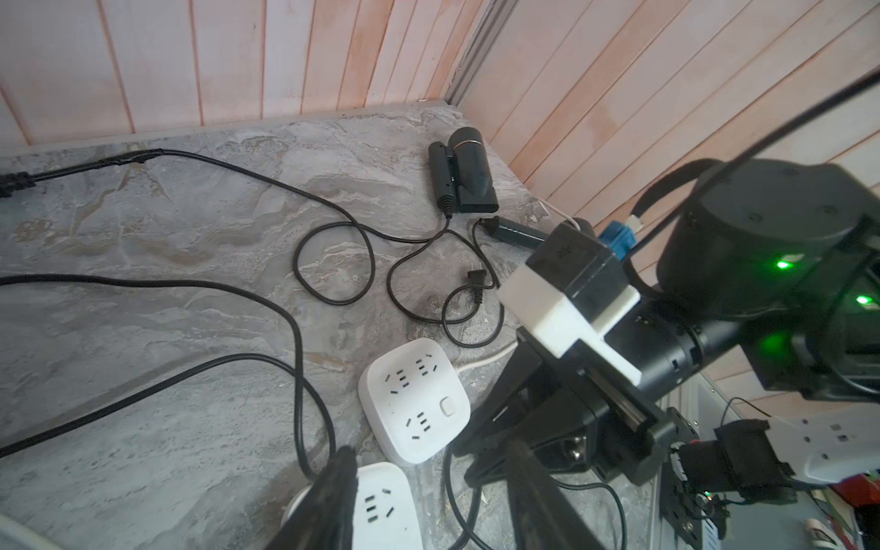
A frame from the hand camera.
### does the gripper need to shift left to line up with the white square power strip at (410, 390)
yes

### From the tips of the fingers, how far forward along the approach axis is the white square power strip at (410, 390) in centimetres?
15.6

